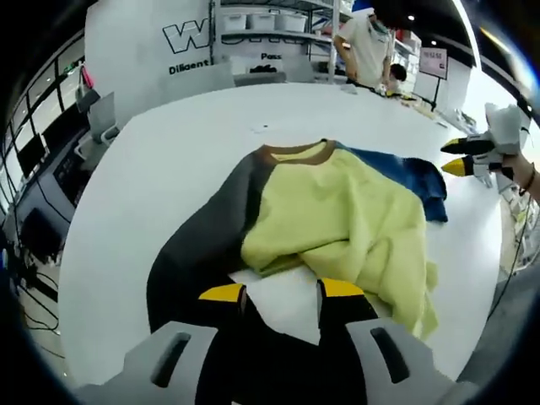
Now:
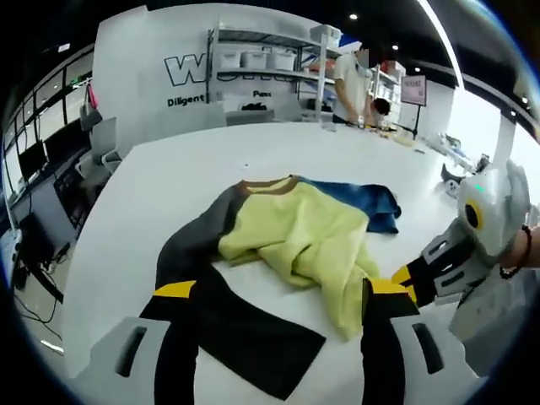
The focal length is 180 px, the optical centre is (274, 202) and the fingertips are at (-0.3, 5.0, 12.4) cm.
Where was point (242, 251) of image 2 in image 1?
[277, 256]
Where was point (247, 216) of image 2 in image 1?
[276, 198]
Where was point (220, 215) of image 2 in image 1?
[239, 197]
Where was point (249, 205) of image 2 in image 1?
[277, 180]
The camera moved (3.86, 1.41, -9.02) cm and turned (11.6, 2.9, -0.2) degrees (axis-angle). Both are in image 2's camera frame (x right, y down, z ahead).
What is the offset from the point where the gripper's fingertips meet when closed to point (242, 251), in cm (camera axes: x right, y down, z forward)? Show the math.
Match in image 1: (277, 256)
Lens distortion: small
Corrected for the turn = (277, 256) rotated by (-11.6, -2.9, 0.2) degrees = (267, 299)
Parallax in y = 299 - 251 = 48 px
Pixels from centre = 299 - 202 = 97 px
Depth = (focal length · move down - pixels from centre · move ahead) / parallax = (180 · 1.41 - 97 · (-9.02)) / 48 = (253.8 - (-874.94)) / 48 = 1128.74 / 48 = 23.5 cm
Right of the camera ≈ -4.3 cm
Down from the camera ≈ 6.6 cm
From the fingertips = (right, down, depth) - fingertips = (-4.3, 6.6, 23.5) - (-0.3, 5.0, 12.4) = (-4.0, 1.6, 11.1) cm
If I closed now, would that point be between the fingertips? no
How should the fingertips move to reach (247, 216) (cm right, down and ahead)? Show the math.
Match in image 1: (276, 198)
Lens distortion: small
Corrected for the turn = (276, 198) rotated by (-11.6, -2.9, 0.2) degrees = (267, 235)
Parallax in x = 267 - 247 = 20 px
Pixels from centre = 267 - 274 = -7 px
Depth = (focal length · move right - pixels from centre · move ahead) / parallax = (180 · 3.86 - (-7) · (-9.02)) / 20 = (694.8 - 63.14) / 20 = 631.66 / 20 = 31.6 cm
Right of the camera = (x - centre x) · depth / focal length = (247 - 274) · 31.6 / 180 = -4.7 cm
Down from the camera = (y - centre y) · depth / focal length = (216 - 202) · 31.6 / 180 = 2.5 cm
From the fingertips = (right, down, depth) - fingertips = (-4.7, 2.5, 31.6) - (-0.3, 5.0, 12.4) = (-4.4, -2.5, 19.2) cm
If I closed now, would that point be between the fingertips? no
